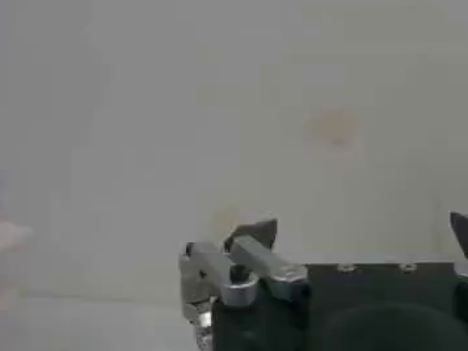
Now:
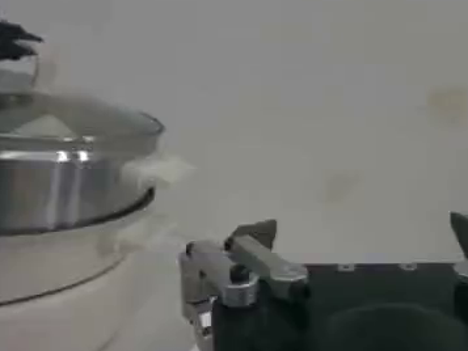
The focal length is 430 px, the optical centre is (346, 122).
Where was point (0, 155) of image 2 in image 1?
out of view
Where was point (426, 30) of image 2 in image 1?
[297, 58]
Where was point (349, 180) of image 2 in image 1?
[234, 216]
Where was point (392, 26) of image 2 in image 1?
[263, 57]
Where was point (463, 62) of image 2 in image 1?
[337, 86]
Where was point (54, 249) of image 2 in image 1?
out of view
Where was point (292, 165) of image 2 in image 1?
[172, 208]
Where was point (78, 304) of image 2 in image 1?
out of view
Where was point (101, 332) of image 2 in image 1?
out of view
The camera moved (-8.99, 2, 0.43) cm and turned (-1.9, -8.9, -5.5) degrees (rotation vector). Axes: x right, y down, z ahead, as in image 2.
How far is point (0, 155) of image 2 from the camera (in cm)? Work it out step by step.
In image 1: out of view, so can't triangulate
Estimated depth ≈ 29.7 cm
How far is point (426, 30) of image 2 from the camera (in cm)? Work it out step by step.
In image 1: (297, 58)
Lens distortion: small
Corrected for the turn = (297, 58) rotated by (1.9, 8.9, 5.5) degrees = (371, 42)
Parallax in x = 371 - 426 = -55 px
Pixels from centre = 371 - 346 = 25 px
Depth = (focal length * move right - pixels from centre * move ahead) / parallax = (430 * (-8.99) - 25 * 0.43) / (-55) = (-3865.7 - 10.75) / (-55) = -3876.45 / (-55) = 70.5 cm
